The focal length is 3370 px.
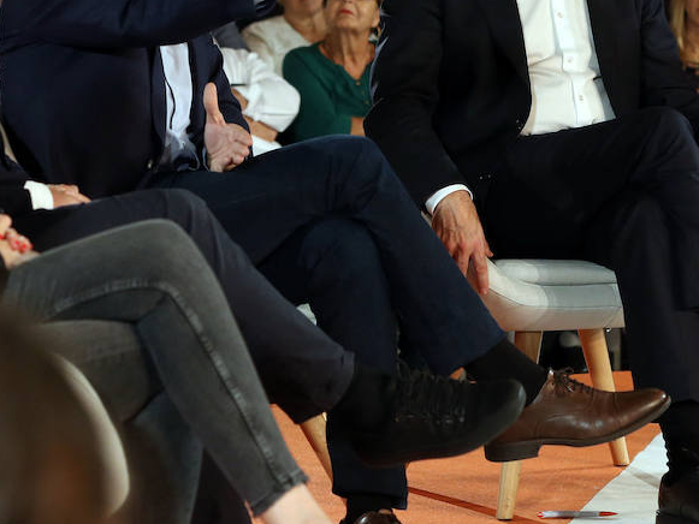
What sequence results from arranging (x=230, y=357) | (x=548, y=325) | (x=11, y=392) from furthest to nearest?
(x=548, y=325)
(x=230, y=357)
(x=11, y=392)

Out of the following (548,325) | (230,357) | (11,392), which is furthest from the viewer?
(548,325)

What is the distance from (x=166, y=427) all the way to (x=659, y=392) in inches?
65.8

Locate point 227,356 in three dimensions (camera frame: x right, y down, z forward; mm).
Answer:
(-136, 106, 3786)

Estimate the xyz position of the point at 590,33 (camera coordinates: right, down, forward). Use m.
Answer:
(0.48, -0.45, 6.64)

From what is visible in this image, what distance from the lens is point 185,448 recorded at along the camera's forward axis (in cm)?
403

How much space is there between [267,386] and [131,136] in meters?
1.01

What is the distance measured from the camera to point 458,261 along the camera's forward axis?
234 inches

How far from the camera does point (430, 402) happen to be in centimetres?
465

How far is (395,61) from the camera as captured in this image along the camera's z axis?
6.43 m

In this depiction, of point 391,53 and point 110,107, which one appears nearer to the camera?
point 110,107

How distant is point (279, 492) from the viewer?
3.84 metres

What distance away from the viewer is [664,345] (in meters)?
5.84

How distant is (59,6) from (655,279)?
4.14 ft

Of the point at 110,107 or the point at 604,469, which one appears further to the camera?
the point at 604,469

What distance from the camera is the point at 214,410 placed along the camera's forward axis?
3.78m

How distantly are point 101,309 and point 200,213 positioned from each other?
1.68ft

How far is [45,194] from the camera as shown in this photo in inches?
181

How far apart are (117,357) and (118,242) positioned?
132mm

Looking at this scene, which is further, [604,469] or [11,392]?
[604,469]

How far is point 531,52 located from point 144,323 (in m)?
2.89

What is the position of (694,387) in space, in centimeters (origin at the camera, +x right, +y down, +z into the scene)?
(60, 22, 588)

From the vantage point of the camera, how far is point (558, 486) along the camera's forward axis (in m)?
6.80
